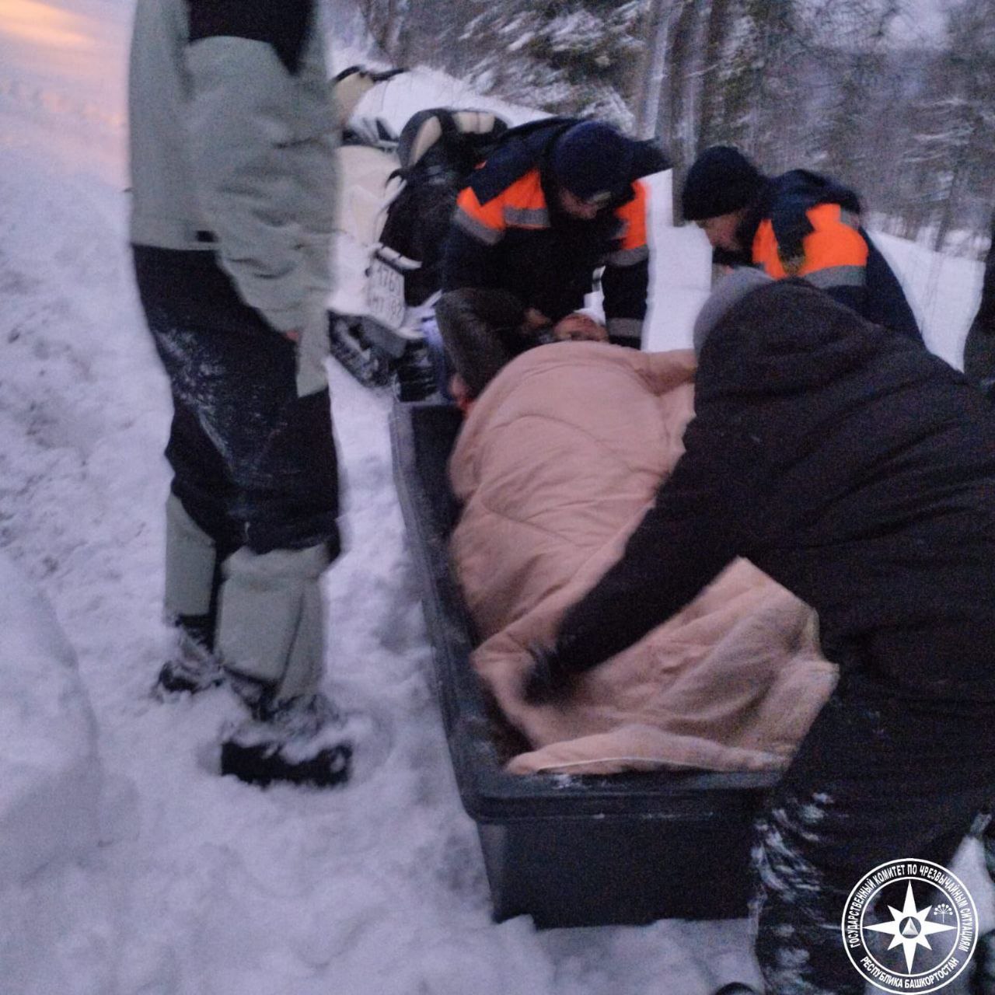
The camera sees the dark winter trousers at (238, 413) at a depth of two hundred thirty-three centimetres.
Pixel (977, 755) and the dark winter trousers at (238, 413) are one hundred thirty centimetres apart.
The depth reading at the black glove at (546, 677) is two hundred forty-two centimetres.
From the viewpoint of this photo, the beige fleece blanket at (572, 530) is two hundred eighty-nine centimetres away.
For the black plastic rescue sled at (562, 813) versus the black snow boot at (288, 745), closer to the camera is the black plastic rescue sled.
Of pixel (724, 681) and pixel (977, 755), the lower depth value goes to pixel (977, 755).
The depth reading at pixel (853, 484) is one hundred ninety-nine centimetres.
